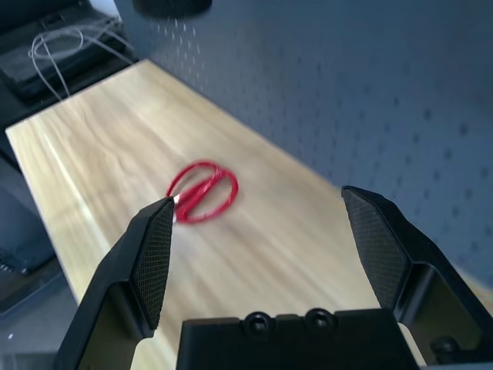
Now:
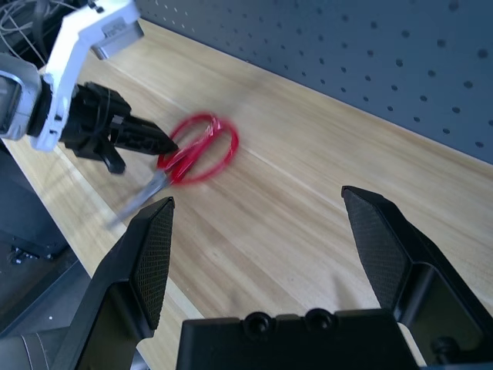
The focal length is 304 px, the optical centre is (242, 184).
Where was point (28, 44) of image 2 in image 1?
[55, 70]
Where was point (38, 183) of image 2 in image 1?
[44, 208]
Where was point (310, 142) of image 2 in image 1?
[297, 213]
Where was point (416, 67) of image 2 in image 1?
[389, 171]
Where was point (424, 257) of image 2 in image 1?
on the gripper
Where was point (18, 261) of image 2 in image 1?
out of view
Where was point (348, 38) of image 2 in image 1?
[338, 136]
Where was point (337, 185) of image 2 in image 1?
[314, 256]
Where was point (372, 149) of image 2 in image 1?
[349, 229]
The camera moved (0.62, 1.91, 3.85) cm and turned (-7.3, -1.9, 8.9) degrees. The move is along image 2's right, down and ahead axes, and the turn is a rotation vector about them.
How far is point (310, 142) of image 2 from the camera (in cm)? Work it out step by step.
In image 1: (297, 213)
Lens distortion: small
Corrected for the turn = (297, 213) rotated by (7.3, 1.9, -8.9) degrees = (308, 165)
Parallax in y = 165 - 142 = 23 px
Pixels from centre = 165 - 184 = -19 px
Depth = (focal length * move down - pixels from centre * move ahead) / parallax = (304 * 1.91 - (-19) * 3.85) / 23 = (580.64 - (-73.15)) / 23 = 653.79 / 23 = 28.4 cm
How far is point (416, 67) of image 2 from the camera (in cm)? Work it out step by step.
In image 1: (389, 171)
Lens distortion: small
Corrected for the turn = (389, 171) rotated by (7.3, 1.9, -8.9) degrees = (398, 107)
Parallax in y = 107 - 67 = 40 px
Pixels from centre = 107 - 184 = -77 px
Depth = (focal length * move down - pixels from centre * move ahead) / parallax = (304 * 1.91 - (-77) * 3.85) / 40 = (580.64 - (-296.45)) / 40 = 877.09 / 40 = 21.9 cm
